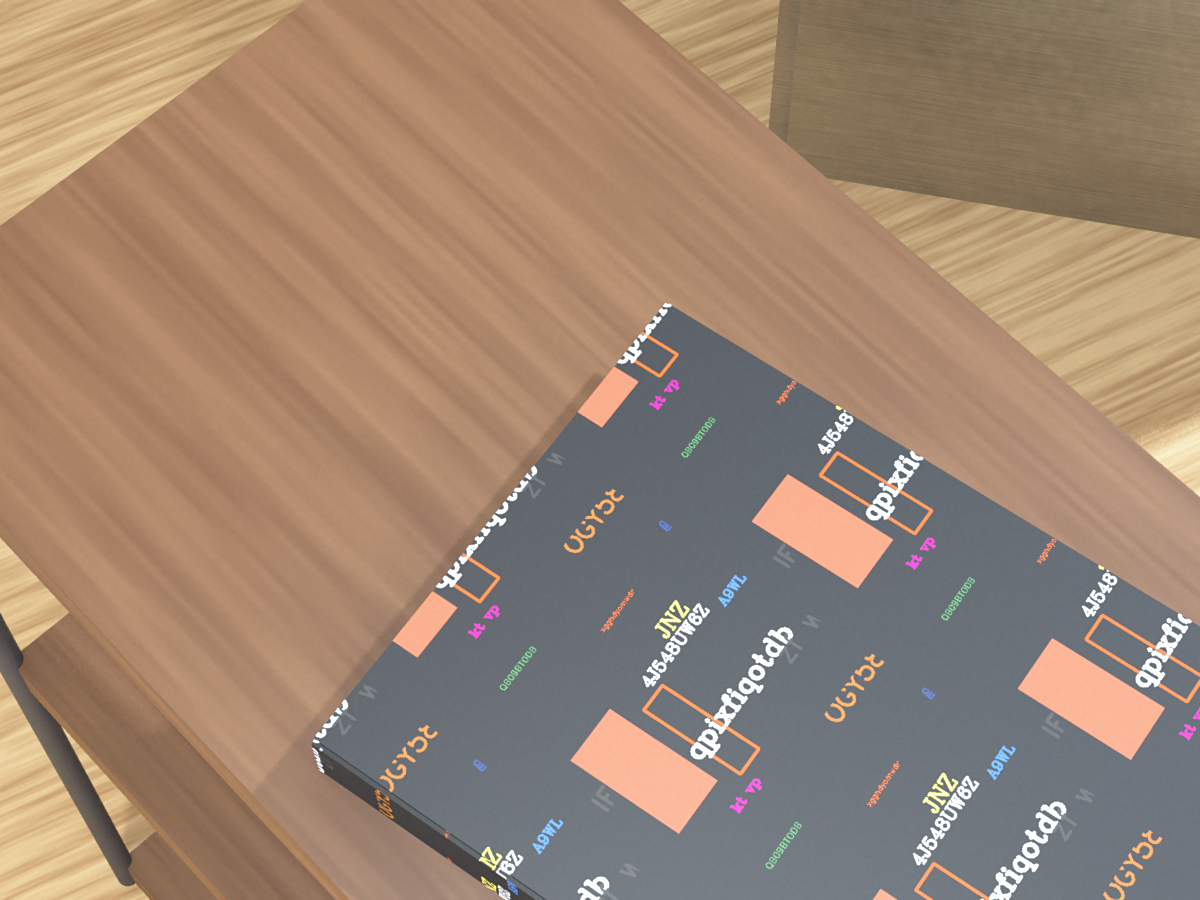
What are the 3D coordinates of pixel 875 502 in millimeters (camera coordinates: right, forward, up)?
(59, 552, -11)

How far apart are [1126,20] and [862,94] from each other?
116mm

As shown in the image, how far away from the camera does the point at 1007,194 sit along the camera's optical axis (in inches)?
41.60

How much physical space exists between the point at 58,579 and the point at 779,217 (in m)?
0.184

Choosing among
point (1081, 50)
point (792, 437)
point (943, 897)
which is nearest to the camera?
point (943, 897)

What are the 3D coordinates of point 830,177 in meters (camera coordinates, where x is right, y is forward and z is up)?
(0.095, 1.071, 0.113)

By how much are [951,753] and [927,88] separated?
0.522 m

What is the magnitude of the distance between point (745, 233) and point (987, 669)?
126mm

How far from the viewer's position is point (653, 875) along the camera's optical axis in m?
0.514

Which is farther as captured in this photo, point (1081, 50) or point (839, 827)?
point (1081, 50)

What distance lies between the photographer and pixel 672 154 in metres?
0.612

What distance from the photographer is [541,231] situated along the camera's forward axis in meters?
0.602

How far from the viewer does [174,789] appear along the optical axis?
0.738 metres

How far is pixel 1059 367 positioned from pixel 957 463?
470mm

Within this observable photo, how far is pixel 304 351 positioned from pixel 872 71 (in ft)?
1.522

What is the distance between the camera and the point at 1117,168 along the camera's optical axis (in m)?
1.025

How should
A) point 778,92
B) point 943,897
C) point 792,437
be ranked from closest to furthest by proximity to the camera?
point 943,897, point 792,437, point 778,92

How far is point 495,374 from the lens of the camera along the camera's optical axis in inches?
23.04

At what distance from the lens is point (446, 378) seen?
0.585 metres

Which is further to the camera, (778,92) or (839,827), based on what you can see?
(778,92)

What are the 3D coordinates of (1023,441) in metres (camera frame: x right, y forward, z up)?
(0.094, 0.576, 0.002)

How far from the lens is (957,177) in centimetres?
105.3
